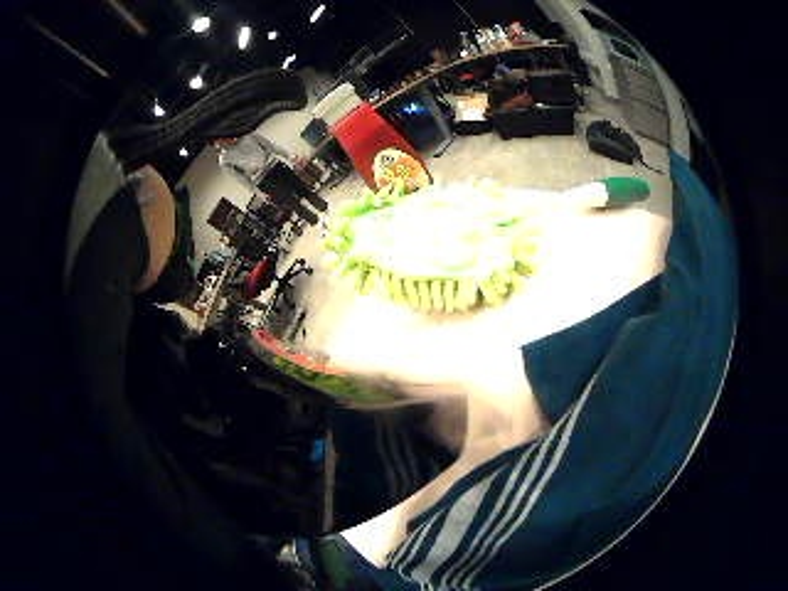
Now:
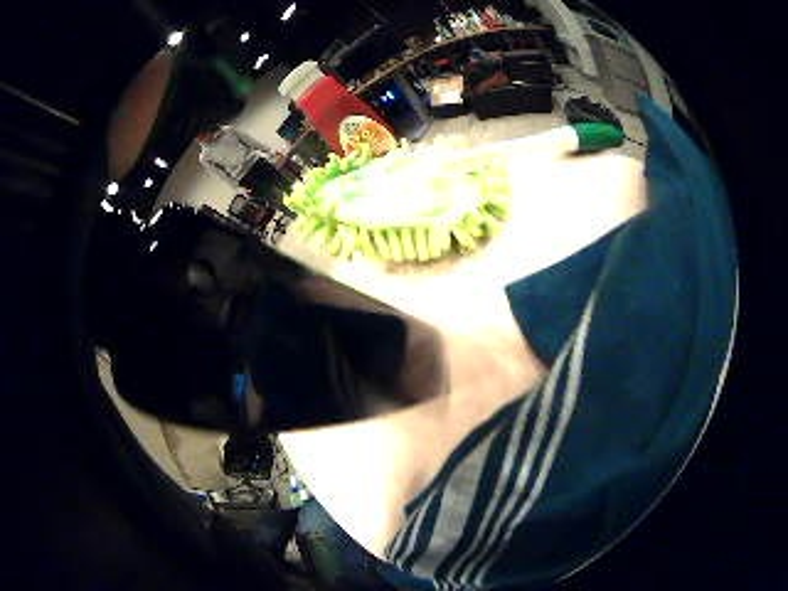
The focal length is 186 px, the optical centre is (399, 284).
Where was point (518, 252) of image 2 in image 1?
[538, 311]
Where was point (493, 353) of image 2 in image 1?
[506, 401]
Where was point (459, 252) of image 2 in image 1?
[484, 305]
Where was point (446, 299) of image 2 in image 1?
[469, 348]
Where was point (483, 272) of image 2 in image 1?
[505, 323]
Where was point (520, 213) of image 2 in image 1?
[545, 270]
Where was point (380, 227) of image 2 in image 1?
[412, 277]
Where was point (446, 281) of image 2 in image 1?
[470, 331]
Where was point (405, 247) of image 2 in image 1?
[433, 297]
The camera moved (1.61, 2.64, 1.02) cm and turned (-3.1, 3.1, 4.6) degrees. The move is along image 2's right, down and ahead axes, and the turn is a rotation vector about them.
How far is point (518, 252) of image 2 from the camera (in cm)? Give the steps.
In image 1: (538, 311)
Lens distortion: too large to triangulate
Estimated depth ≈ 10.8 cm
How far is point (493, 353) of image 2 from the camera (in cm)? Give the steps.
In image 1: (506, 401)
Lens distortion: too large to triangulate
Estimated depth ≈ 9.5 cm
